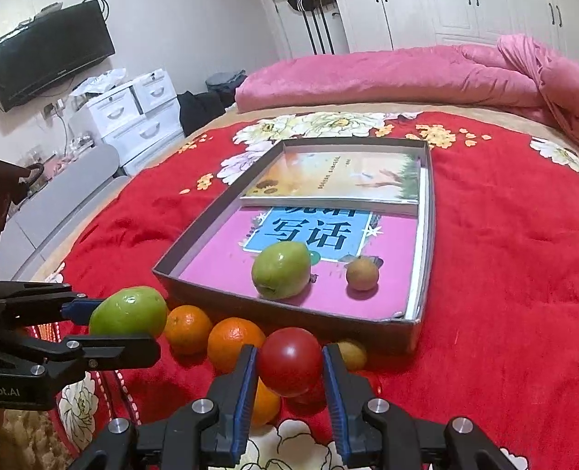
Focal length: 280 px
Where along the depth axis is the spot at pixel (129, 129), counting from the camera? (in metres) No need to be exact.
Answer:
Estimated at 1.26 metres.
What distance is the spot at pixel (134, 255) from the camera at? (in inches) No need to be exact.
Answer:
Somewhere near 13 inches.
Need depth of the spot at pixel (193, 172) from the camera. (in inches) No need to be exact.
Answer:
19 inches.
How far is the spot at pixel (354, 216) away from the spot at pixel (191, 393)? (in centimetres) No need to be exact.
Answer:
approx 22 centimetres
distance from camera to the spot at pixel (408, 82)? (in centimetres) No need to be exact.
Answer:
Approximately 60 centimetres.
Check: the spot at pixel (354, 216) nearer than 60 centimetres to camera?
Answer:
yes
